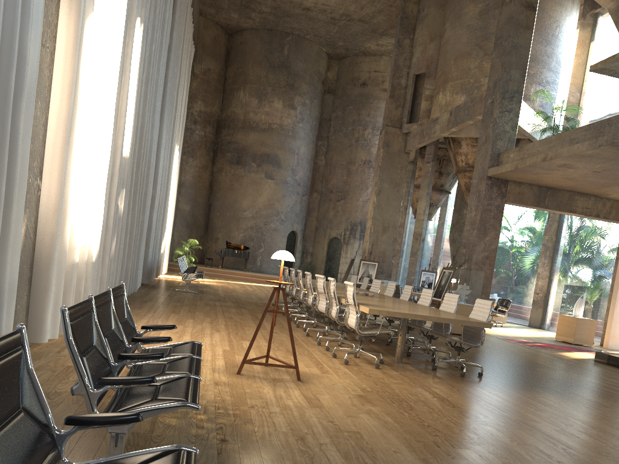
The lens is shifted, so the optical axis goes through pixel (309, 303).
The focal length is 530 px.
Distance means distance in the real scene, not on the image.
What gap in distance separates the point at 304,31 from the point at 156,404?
992 inches

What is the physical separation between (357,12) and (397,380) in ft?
66.6

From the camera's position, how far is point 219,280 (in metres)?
20.6

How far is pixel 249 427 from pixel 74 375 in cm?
171

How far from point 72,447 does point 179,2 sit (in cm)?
1352

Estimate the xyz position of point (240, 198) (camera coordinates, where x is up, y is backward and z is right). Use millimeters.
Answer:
(5003, -25221, -3286)

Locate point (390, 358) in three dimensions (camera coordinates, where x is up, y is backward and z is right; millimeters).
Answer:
(-780, -7565, 1149)

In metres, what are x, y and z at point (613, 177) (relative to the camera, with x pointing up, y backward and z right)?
(2.68, -11.24, 6.44)

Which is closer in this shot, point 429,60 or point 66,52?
point 66,52

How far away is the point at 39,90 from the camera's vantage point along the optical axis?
459cm

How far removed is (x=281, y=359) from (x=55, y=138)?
10.9ft

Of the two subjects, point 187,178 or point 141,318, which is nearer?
point 141,318

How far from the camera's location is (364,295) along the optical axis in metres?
9.25

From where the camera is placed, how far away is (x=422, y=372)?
6818 millimetres

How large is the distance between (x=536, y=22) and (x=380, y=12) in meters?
7.86

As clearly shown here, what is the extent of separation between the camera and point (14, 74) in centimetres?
340

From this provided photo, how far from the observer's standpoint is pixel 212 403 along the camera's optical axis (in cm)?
418

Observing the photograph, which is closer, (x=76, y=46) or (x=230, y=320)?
(x=76, y=46)

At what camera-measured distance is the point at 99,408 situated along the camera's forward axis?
3695 millimetres

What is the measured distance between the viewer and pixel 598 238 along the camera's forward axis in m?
39.2

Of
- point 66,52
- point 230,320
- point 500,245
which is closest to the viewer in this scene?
point 66,52

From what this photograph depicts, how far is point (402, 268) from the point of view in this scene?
92.5 ft

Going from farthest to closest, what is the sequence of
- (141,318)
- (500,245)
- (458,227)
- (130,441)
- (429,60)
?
(500,245) > (458,227) > (429,60) > (141,318) > (130,441)
